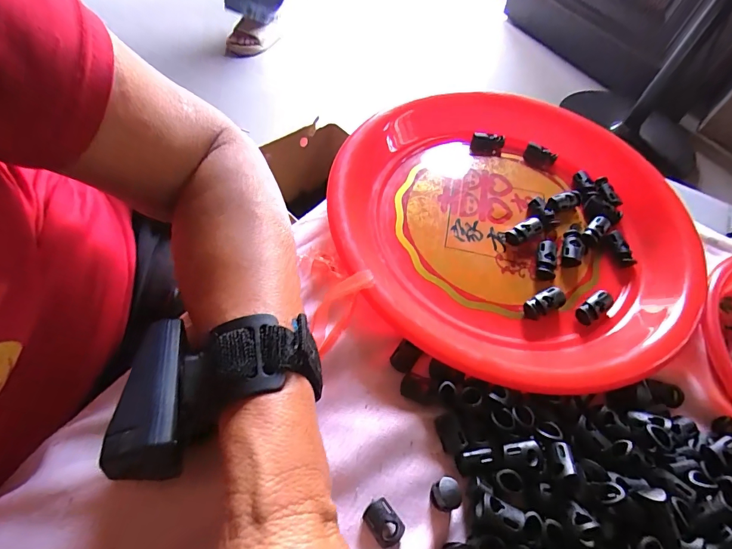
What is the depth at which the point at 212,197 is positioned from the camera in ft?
0.711

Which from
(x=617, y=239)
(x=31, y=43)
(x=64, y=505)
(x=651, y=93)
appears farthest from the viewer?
(x=651, y=93)

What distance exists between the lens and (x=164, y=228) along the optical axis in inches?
12.98

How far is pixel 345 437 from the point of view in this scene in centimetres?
21.1

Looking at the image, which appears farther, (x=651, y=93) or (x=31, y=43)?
(x=651, y=93)

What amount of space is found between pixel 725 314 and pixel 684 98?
1.119 metres

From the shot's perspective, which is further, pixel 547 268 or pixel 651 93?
pixel 651 93

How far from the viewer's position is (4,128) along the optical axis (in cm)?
15.6

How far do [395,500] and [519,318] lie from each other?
0.450ft

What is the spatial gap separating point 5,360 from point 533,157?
38.2 cm

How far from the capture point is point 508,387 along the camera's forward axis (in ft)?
0.712

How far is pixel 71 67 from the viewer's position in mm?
166

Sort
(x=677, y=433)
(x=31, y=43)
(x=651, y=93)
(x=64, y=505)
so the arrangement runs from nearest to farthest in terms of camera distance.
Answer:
(x=31, y=43)
(x=64, y=505)
(x=677, y=433)
(x=651, y=93)

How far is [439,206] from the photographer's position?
306 millimetres

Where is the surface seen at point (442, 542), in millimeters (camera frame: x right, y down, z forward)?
(37, 130, 192)

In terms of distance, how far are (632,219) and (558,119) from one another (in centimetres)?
10.3

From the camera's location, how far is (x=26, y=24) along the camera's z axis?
0.151 meters

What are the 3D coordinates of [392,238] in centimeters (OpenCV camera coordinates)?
(1.9, -2.6, 28.6)

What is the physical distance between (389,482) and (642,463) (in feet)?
0.423

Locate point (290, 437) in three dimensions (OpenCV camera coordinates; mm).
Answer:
(-29, 63, 153)

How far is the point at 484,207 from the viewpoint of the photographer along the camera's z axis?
30.7cm

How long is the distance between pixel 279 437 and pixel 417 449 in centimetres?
9.6

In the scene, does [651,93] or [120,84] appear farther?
[651,93]
